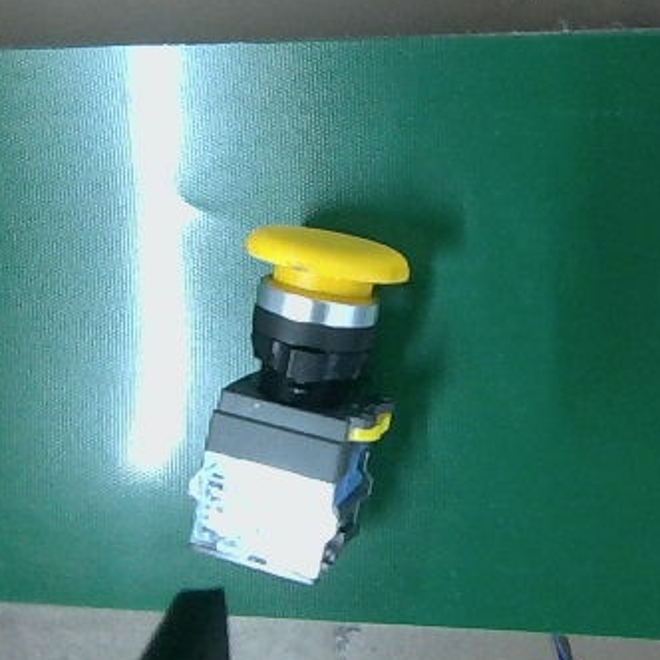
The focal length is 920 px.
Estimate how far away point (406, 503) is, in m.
0.24
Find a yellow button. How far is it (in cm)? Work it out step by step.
Pixel: (319, 263)
Edges: (247, 247), (404, 282)
Apparent size = √((404 − 247)² + (282 − 247)²) = 161 px
True size ≈ 3.8 cm
Distance = focal length × true size ÷ apparent size = 920 × 3.8 ÷ 161 = 21.7 cm
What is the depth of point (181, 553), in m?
0.25
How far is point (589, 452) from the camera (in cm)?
23.1
